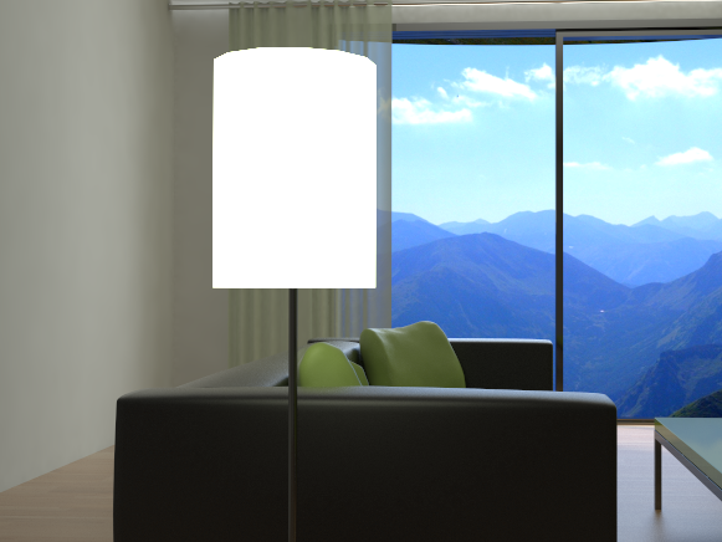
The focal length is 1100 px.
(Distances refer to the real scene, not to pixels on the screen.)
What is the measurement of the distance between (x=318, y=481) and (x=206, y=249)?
492 cm

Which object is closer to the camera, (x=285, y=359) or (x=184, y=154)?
(x=285, y=359)

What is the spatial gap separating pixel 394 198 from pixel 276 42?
6.16 m

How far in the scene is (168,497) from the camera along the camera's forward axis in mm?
2225

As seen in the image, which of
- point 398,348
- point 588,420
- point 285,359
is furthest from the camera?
point 398,348

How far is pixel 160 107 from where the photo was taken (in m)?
6.76

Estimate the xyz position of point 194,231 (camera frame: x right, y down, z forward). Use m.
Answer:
(-1.05, -0.25, 7.01)

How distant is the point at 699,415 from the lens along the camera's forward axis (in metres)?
12.5

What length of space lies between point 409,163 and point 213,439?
10.9 metres

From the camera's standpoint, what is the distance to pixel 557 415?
214 cm

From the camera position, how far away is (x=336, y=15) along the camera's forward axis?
677 centimetres

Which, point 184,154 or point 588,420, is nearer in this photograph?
point 588,420

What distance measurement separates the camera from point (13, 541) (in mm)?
3715

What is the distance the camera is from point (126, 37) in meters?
6.12

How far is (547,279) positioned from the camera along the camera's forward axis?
12861mm

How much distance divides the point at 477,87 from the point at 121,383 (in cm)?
790

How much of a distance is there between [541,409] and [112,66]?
433 cm

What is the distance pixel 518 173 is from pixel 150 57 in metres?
7.06

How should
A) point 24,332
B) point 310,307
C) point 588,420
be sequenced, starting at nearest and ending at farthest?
point 588,420 < point 24,332 < point 310,307

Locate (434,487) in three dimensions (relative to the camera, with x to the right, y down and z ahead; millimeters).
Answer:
(144, 426, 2161)

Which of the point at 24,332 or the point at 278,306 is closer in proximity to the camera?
the point at 24,332

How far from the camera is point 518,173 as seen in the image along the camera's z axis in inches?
508

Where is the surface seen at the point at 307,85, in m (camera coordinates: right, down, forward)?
(-0.09, -0.31, 1.82)
